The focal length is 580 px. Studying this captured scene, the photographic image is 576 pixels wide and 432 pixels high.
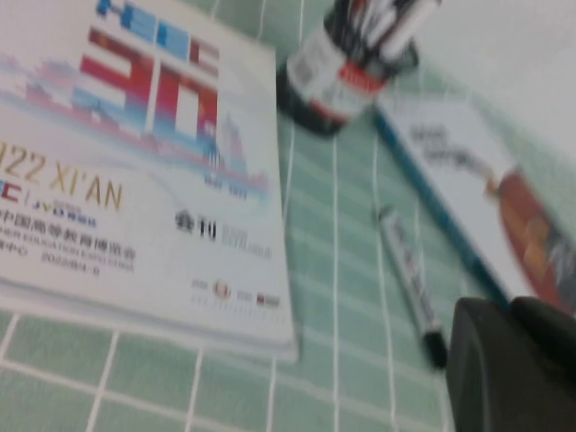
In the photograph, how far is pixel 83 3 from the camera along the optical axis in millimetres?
404

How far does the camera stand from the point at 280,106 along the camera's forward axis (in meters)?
0.511

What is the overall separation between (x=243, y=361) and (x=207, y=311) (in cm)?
4.0

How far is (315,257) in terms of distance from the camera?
1.398 feet

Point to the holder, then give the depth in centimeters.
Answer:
(338, 73), 47.5 centimeters

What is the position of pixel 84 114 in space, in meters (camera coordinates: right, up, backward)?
(-0.123, 0.061, -0.349)

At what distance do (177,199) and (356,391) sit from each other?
0.559 ft

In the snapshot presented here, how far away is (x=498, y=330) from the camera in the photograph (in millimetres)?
94

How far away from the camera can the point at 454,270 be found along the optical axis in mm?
528

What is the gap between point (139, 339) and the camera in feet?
1.014

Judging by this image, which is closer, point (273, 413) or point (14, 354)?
point (14, 354)

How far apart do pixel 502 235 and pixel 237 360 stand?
34.6 centimetres

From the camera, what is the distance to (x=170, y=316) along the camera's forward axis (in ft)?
1.018

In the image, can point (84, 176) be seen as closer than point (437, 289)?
Yes

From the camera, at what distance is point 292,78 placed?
1.645 feet

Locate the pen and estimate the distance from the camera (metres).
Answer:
(411, 283), 0.467 metres

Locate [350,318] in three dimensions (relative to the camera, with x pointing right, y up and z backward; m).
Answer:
(0.045, -0.073, -0.413)

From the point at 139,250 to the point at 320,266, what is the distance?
15.0cm

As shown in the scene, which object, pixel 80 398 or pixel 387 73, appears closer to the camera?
pixel 80 398
